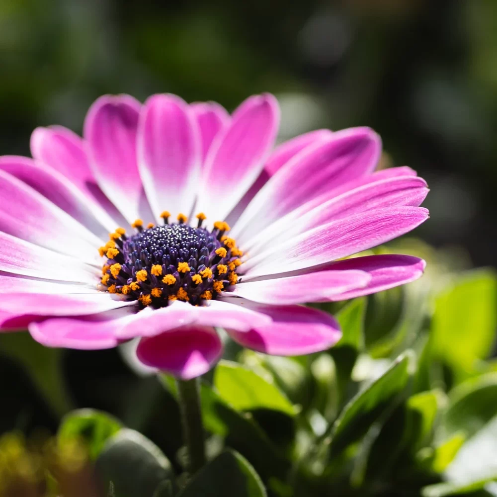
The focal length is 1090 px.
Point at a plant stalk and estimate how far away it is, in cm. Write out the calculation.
Position in the image: (192, 423)
Opposite edges: (188, 379), (197, 471)
Apparent size = √((197 - 188)² + (471 - 379)²) = 92 px
True size ≈ 1.0 cm
Depth = focal length · true size / apparent size = 1090 · 1.0 / 92 = 11.8 cm
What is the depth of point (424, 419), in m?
0.130
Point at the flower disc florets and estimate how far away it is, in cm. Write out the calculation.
Position in the image: (170, 262)
Opposite edges: (103, 268), (241, 254)
Apparent size = √((241 - 103)² + (268 - 254)²) = 139 px
True size ≈ 1.8 cm
Depth = focal length · true size / apparent size = 1090 · 1.8 / 139 = 14.1 cm
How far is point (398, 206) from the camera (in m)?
0.121
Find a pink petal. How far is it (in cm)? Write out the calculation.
Position in the image: (336, 240)
Opposite edges: (245, 270), (427, 210)
Apparent size = √((427 - 245)² + (270 - 210)²) = 192 px
True size ≈ 2.1 cm
Depth = focal length · true size / apparent size = 1090 · 2.1 / 192 = 11.9 cm
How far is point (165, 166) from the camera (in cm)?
14.7
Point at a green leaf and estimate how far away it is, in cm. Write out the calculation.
Position in the image: (236, 430)
Opposite edges: (160, 373), (286, 471)
Apparent size = √((286 - 160)² + (471 - 373)²) = 160 px
True size ≈ 1.9 cm
Depth = focal length · true size / apparent size = 1090 · 1.9 / 160 = 12.9 cm
